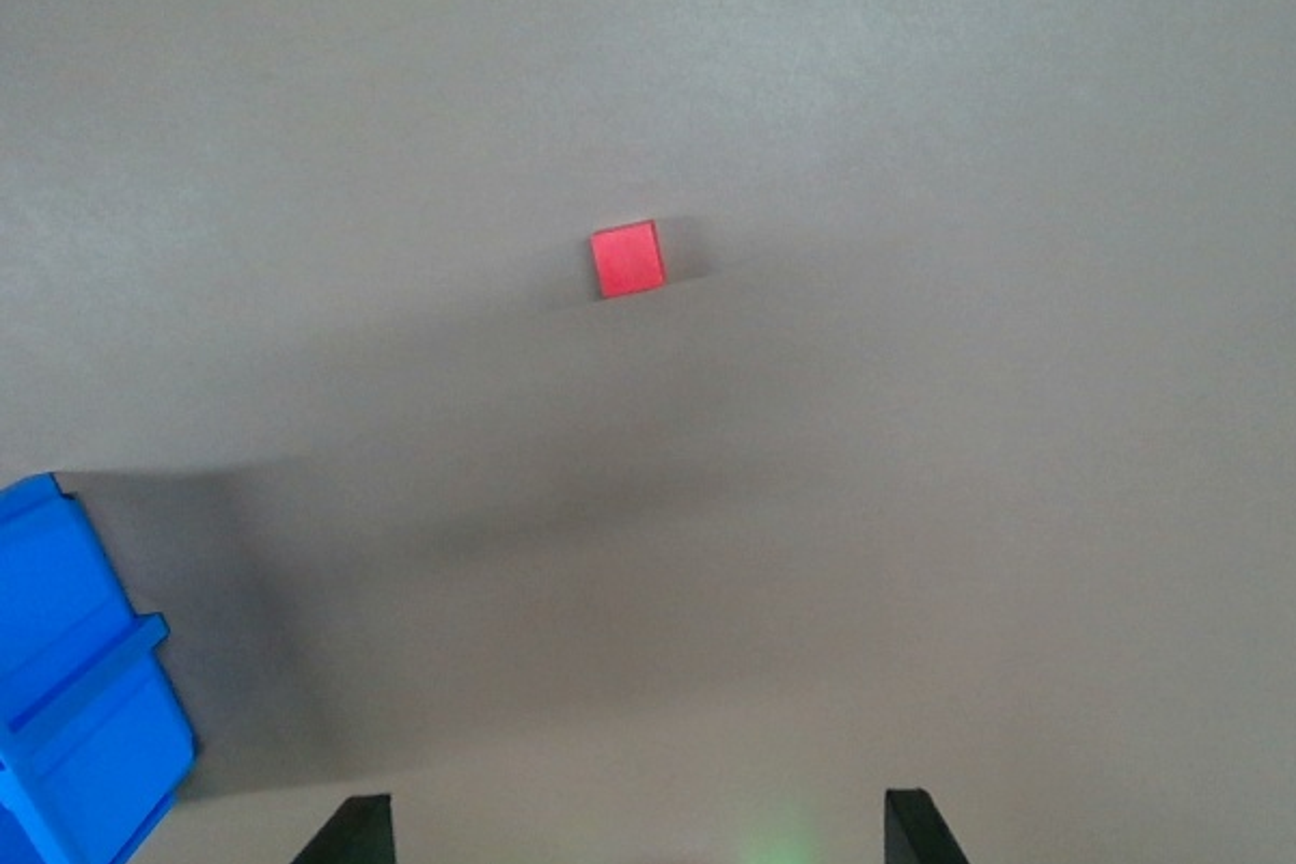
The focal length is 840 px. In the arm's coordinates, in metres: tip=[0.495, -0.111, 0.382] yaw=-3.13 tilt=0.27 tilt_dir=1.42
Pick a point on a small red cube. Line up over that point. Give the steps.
Small red cube: at (630, 268)
Where the gripper would land: (697, 367)
Offset right in the picture: about -0.035 m
Offset up in the picture: about 0.064 m
Picture right, in the arm's axes = (cos(yaw), sin(yaw)) = (cos(-3.13), sin(-3.13)) = (-1.000, -0.012)
Picture up, in the arm's axes = (-sin(yaw), cos(yaw)) = (0.012, -1.000)
Move = offset right * picture right + offset up * picture up = -0.035 * (-1.000, -0.012) + 0.064 * (0.012, -1.000) = (0.036, -0.064) m
Target = tip + move = (0.495, -0.111) + (0.036, -0.064) = (0.531, -0.175) m
Distance to move = sqrt(0.036^2 + (-0.064)^2) = 0.073 m
Lined up before the move (within 0.02 m)? 0.073 >= 0.02, so no
